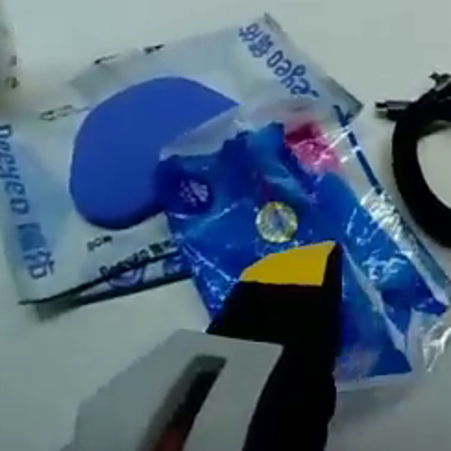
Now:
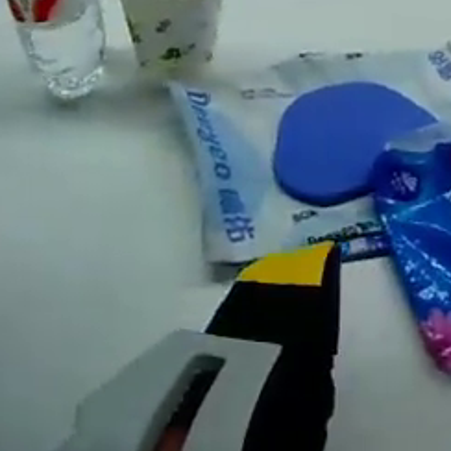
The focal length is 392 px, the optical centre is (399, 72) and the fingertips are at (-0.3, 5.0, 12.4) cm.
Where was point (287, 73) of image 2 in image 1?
[84, 84]
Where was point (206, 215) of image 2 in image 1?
[9, 254]
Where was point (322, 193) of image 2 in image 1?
[115, 214]
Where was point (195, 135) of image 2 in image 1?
out of view
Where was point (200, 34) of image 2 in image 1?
out of view
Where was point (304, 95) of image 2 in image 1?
[98, 105]
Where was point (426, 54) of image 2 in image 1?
[237, 30]
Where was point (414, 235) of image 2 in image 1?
[212, 253]
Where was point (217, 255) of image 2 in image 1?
[23, 295]
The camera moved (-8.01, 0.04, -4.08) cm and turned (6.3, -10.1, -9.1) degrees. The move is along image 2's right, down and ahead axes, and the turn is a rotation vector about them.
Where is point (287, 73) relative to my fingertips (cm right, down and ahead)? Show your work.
In image 1: (84, 84)
Lens distortion: too large to triangulate
Depth: about 24.8 cm
Right of the camera: about -7.3 cm
Down from the camera: about 0.0 cm
From the fingertips = (right, down, depth) - fingertips = (-7.3, 0.0, 24.8) - (-0.3, 5.0, 12.4) = (-7.0, -5.0, 12.4) cm
If I closed now, would that point be between the fingertips? no
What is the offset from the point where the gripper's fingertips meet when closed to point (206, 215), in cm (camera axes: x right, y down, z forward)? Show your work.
In image 1: (9, 254)
Lens distortion: too large to triangulate
Depth: about 15.4 cm
Right of the camera: about -8.8 cm
Down from the camera: about 6.5 cm
From the fingertips = (right, down, depth) - fingertips = (-8.8, 6.5, 15.4) - (-0.3, 5.0, 12.4) = (-8.5, 1.5, 3.0) cm
If I closed now, would that point be between the fingertips? no
